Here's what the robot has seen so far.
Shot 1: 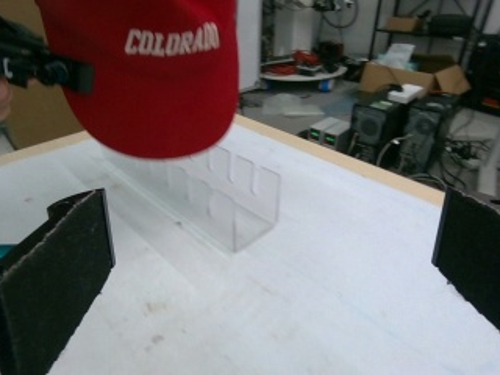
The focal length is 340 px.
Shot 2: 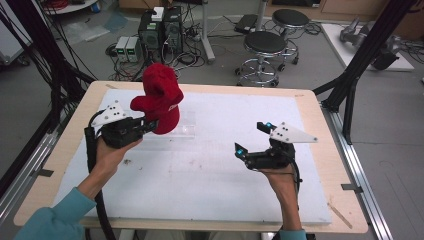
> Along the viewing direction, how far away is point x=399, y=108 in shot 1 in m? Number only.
1.6
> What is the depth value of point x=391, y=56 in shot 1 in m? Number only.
2.5
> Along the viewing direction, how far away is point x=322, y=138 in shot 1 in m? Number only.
1.9
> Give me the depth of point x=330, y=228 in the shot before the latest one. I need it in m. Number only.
0.4
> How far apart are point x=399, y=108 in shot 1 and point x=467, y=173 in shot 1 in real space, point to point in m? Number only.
0.5
